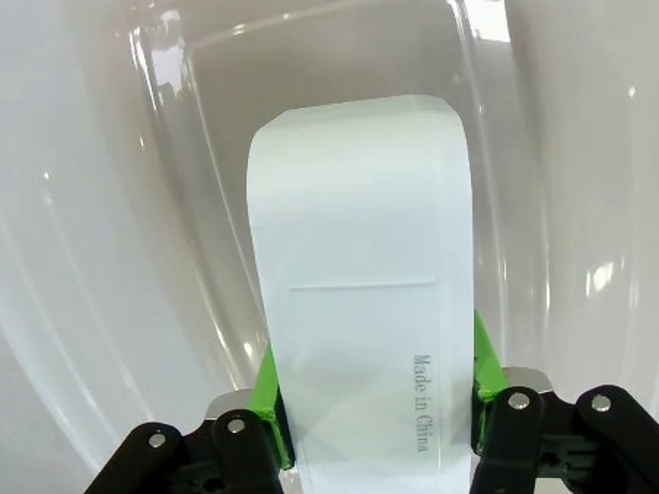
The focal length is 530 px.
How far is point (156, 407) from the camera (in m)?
0.232
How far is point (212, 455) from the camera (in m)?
0.101
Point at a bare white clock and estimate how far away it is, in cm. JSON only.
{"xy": [363, 280], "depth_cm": 11.0}
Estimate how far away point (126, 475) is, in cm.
8.9
